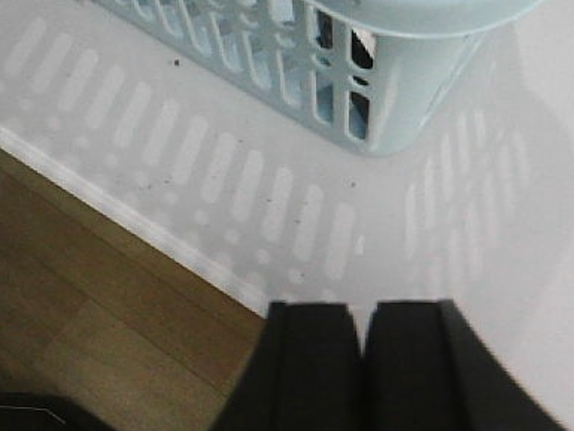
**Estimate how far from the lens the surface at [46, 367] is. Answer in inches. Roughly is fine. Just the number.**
46

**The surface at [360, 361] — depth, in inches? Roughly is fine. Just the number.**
4

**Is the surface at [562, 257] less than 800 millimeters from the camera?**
yes

